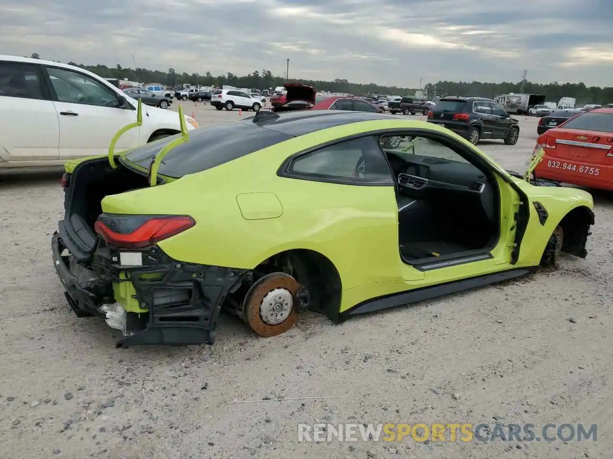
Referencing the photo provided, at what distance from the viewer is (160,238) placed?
240cm

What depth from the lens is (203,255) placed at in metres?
2.51

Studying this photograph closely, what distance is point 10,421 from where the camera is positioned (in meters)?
2.22

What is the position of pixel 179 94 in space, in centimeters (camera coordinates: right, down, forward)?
(-1418, -1504, 5297)

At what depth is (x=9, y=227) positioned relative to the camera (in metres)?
5.03

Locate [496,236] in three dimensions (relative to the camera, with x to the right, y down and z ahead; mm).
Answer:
(1609, 63, 4023)

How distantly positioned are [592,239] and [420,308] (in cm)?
333

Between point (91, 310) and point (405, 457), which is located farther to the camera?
point (91, 310)

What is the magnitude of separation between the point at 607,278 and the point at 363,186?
2.92 meters

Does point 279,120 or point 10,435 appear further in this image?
point 279,120

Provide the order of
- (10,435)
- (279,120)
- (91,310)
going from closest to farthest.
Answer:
1. (10,435)
2. (91,310)
3. (279,120)

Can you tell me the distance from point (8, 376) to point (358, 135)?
2.49 metres

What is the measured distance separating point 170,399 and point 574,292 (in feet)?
11.4

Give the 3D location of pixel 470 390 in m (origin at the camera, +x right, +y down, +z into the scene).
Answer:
(0.93, 0.91, 2.68)

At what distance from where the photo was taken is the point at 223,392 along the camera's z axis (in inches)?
100

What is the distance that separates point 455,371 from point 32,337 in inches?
103

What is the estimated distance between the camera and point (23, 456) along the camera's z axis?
6.68ft

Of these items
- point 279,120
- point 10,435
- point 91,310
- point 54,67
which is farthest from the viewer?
point 54,67

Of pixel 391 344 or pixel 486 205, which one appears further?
pixel 486 205

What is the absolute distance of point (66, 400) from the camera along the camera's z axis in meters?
2.40

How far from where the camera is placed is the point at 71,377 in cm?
258

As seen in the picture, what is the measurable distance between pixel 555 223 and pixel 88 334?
3.83 meters

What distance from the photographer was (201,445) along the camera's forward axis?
2.17 meters
